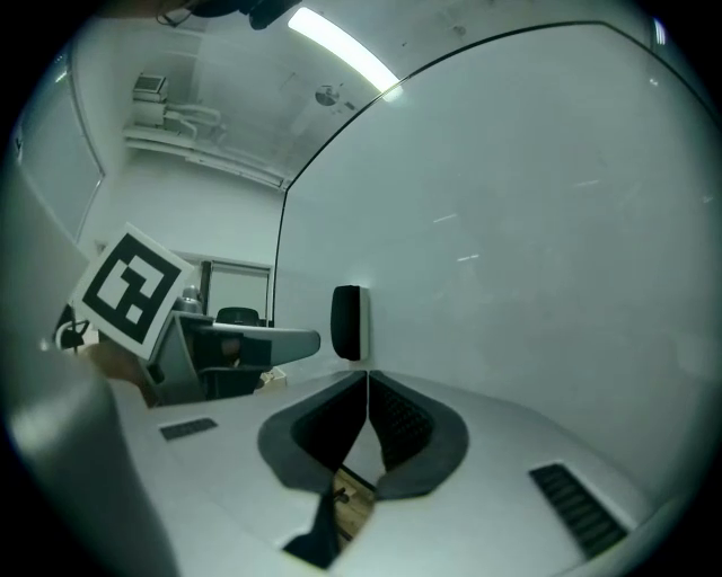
Which has more distance from the camera: pixel (414, 161) or pixel (308, 253)? pixel (308, 253)
0.4 m — is pixel (348, 196) closer than that to the camera? yes
Identify the one closer to the camera: pixel (354, 205) or pixel (413, 176). pixel (413, 176)
Is it pixel (299, 234) or pixel (272, 214) that's closer to the camera? pixel (299, 234)
Taking depth into account, what's the distance between pixel (348, 196) and pixel (308, 253) (metres)? 0.168 m
